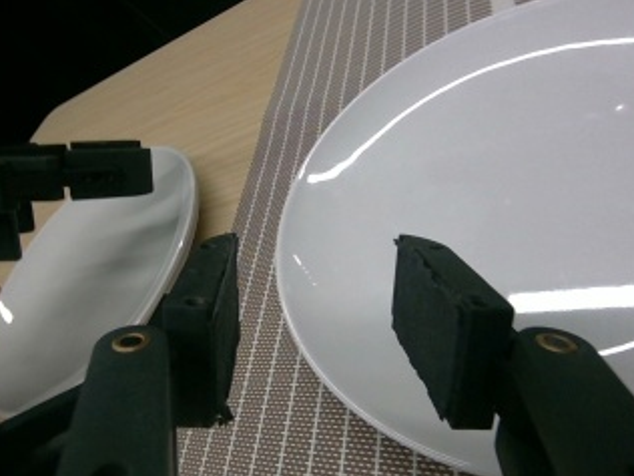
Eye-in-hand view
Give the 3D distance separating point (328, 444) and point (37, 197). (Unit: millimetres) Approx. 167 mm
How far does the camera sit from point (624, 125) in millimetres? Approx. 174 mm
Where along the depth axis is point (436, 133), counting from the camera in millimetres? Approx. 220 mm
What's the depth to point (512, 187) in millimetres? Approx. 182 mm
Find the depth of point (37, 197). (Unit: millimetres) Approx. 191 mm
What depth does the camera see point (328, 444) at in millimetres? Approx. 160 mm
